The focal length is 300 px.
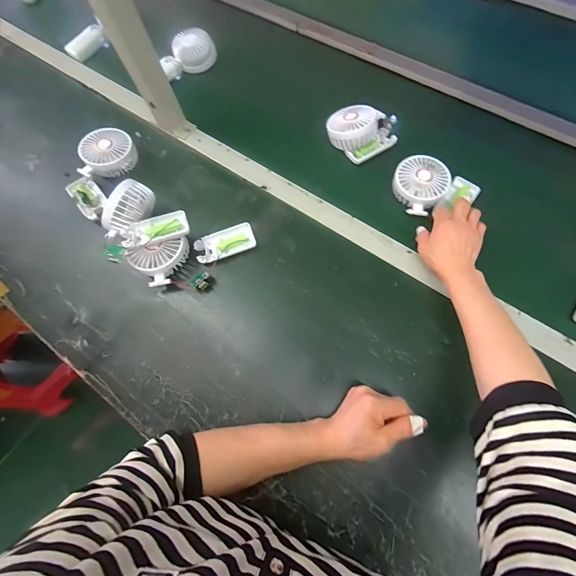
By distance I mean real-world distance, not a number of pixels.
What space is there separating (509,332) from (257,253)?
34.7 cm

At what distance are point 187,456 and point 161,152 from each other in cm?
52.1

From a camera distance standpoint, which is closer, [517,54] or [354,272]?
[354,272]

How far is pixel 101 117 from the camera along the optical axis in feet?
1.98

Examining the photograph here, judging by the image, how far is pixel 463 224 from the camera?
41.2 centimetres

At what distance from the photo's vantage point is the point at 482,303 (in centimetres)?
34.1

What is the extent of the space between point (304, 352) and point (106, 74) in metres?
0.83

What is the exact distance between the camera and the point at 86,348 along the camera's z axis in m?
0.45

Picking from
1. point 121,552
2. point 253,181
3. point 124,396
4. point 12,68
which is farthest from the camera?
point 12,68

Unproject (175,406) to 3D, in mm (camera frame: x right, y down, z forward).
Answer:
(-151, 159, 423)

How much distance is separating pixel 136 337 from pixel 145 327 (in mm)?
18

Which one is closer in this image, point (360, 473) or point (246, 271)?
point (360, 473)

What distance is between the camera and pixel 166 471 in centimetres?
32.7

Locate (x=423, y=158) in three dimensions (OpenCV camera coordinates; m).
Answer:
(0.230, -0.220, 0.479)

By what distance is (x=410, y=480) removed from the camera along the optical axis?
1.226ft

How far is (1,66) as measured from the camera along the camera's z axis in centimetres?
68.4

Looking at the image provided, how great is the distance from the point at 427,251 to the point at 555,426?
24.2cm

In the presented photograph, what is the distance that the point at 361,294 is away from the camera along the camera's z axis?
44.7cm

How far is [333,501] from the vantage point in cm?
37.6

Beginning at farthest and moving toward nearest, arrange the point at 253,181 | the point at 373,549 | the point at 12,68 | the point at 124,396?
the point at 12,68 → the point at 253,181 → the point at 124,396 → the point at 373,549

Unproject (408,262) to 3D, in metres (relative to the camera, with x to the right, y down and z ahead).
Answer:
(0.189, -0.041, 0.455)

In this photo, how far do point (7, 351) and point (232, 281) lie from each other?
127.7 centimetres
